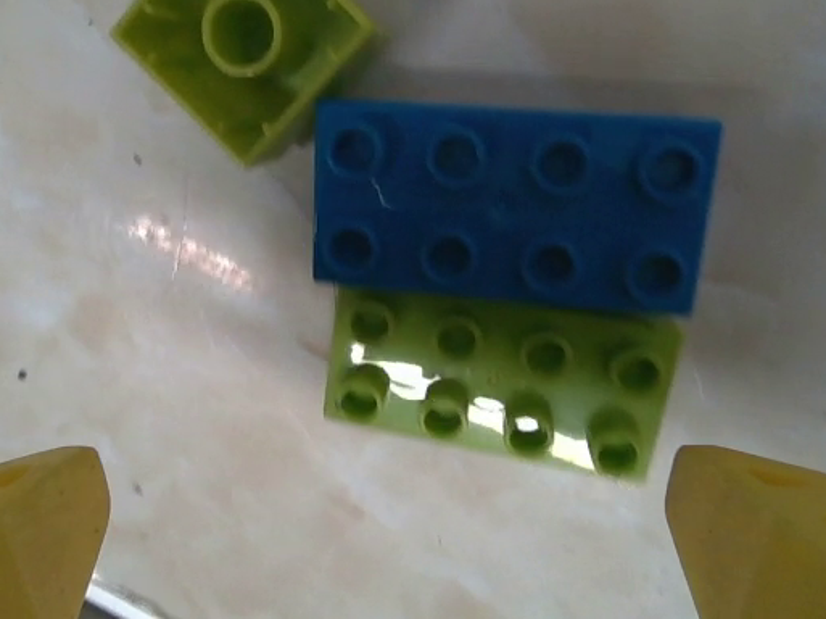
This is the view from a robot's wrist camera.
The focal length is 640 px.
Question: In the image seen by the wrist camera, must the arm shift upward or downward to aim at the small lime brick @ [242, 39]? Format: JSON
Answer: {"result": "up"}

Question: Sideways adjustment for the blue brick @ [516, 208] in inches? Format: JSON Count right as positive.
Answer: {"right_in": 0.8}

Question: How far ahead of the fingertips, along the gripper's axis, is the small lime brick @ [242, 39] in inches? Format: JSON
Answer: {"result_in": 1.6}

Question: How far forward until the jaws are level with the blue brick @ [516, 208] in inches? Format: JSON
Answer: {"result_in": 0.9}

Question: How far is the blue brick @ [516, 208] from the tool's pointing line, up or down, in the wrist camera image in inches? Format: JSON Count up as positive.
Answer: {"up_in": 1.3}

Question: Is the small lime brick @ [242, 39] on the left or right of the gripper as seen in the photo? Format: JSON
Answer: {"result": "left"}

